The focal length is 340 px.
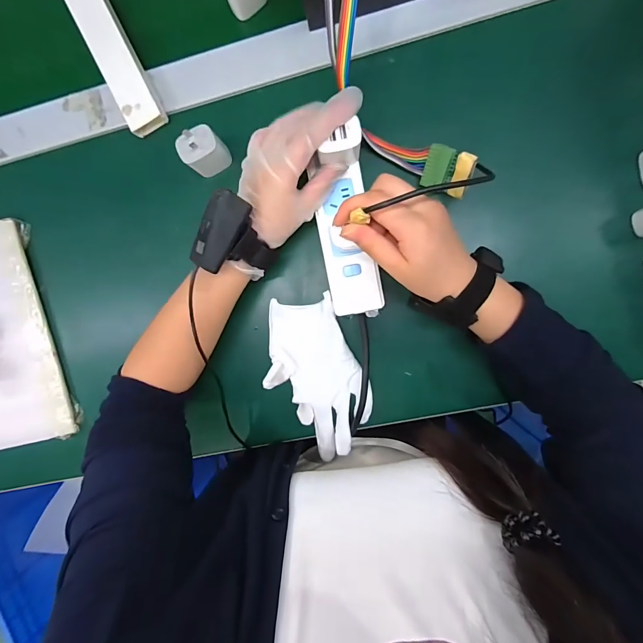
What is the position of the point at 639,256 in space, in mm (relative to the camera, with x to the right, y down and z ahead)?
(333, -69, 360)

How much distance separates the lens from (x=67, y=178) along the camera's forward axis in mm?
405

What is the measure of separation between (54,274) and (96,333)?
0.088m

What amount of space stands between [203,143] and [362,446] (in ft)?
1.257

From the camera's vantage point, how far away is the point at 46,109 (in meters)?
0.398

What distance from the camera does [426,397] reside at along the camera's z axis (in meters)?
0.388

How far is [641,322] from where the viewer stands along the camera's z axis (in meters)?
0.362

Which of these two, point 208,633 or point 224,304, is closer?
point 208,633

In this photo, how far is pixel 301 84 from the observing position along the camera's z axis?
38.0 centimetres

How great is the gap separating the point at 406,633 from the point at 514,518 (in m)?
0.104

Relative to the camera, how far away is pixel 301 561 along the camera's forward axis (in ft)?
0.770

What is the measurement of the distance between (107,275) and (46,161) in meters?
0.140

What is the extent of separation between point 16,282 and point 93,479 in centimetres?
28.5

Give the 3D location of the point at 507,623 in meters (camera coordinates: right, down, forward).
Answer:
(0.104, 0.168, 0.191)

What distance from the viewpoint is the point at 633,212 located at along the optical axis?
359mm

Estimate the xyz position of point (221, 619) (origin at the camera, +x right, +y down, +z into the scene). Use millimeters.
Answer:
(-58, 173, 199)

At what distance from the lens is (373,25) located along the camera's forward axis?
35.8cm

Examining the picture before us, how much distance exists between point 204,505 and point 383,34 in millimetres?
480

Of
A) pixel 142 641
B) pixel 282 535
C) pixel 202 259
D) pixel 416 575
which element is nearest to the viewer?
pixel 142 641

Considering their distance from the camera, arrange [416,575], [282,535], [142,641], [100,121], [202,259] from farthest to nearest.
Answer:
1. [100,121]
2. [202,259]
3. [282,535]
4. [416,575]
5. [142,641]

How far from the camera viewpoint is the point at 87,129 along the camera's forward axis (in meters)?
0.404

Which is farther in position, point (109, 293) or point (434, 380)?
point (109, 293)
